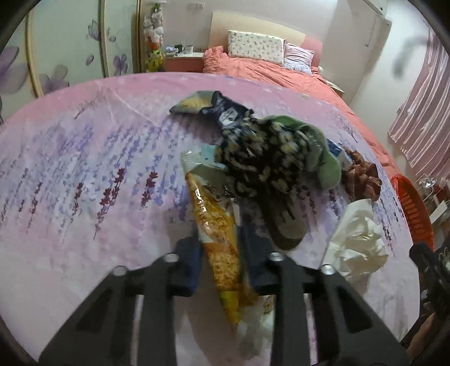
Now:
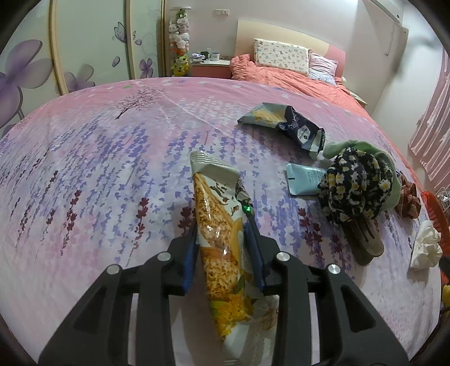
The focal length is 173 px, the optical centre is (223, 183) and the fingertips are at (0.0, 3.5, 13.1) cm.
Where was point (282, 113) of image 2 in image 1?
[209, 98]
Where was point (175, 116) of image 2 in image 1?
[118, 112]
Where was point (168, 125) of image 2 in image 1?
[111, 121]
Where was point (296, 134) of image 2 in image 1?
[217, 117]
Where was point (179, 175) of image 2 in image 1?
[108, 163]
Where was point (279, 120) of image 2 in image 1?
[204, 106]
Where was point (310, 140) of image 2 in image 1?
[236, 121]
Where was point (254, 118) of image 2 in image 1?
[182, 106]
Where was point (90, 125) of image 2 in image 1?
[54, 126]
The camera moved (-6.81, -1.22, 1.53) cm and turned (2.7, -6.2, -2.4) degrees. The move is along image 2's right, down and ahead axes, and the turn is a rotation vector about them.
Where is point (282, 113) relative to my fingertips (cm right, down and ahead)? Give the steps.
Match in image 1: (209, 98)
Lens distortion: too large to triangulate
Depth by eye: about 20.5 cm
Right of the camera: about 7.7 cm
Down from the camera: about -9.2 cm
Offset = (right, down, depth) - fingertips = (7.7, -9.2, 20.5) - (0.0, 3.5, 13.1) = (7.7, -12.7, 7.4) cm
Between the fingers? no
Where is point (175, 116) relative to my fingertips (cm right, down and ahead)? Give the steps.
Match in image 1: (118, 112)
Lens distortion: too large to triangulate
Depth by eye: about 22.9 cm
Right of the camera: about -7.0 cm
Down from the camera: about -9.6 cm
Offset = (right, down, depth) - fingertips = (-7.0, -9.6, 22.9) - (0.0, 3.5, 13.1) = (-7.0, -13.1, 9.8) cm
Between the fingers? no
